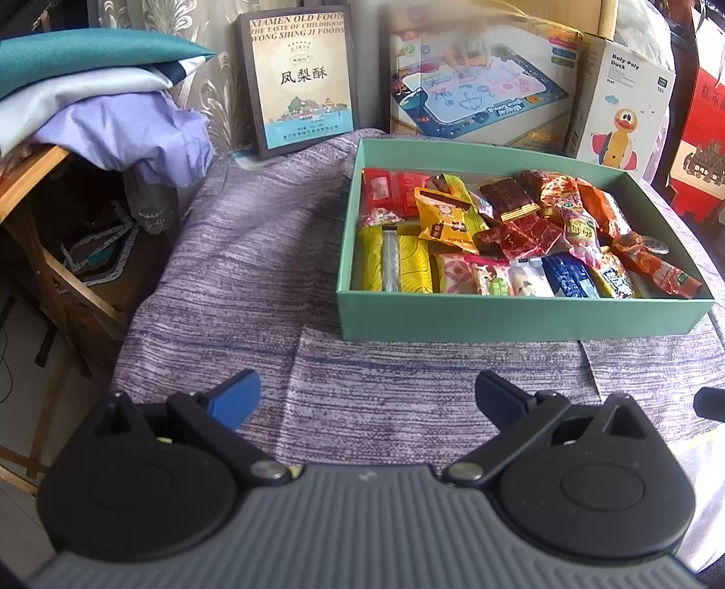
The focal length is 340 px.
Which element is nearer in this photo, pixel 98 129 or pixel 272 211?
pixel 98 129

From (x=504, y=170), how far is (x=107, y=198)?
1023mm

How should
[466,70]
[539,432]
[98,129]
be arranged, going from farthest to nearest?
[466,70], [98,129], [539,432]

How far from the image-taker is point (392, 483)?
5.7 centimetres

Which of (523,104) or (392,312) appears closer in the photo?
(392,312)

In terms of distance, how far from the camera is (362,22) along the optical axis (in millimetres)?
382

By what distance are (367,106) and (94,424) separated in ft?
1.801

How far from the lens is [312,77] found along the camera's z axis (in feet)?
1.385

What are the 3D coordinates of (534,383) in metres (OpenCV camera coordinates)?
(0.131, 0.072, 0.229)

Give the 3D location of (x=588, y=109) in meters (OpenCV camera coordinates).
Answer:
(0.341, -0.276, 0.374)

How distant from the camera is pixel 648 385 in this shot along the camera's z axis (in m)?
0.215

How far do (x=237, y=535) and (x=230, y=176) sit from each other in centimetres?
47.6

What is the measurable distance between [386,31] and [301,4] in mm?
163

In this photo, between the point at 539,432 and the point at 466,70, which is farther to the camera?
the point at 466,70

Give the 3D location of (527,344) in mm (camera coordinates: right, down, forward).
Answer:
(133, 44, 252)

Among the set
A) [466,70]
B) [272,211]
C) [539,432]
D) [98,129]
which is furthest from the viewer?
[466,70]

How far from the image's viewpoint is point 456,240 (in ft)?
0.990

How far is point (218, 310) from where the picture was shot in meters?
0.280

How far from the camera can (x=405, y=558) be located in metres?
0.039

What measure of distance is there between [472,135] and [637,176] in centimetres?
30.4

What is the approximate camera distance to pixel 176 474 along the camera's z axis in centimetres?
5.2

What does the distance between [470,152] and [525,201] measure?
94 mm

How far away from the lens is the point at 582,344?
0.249 metres
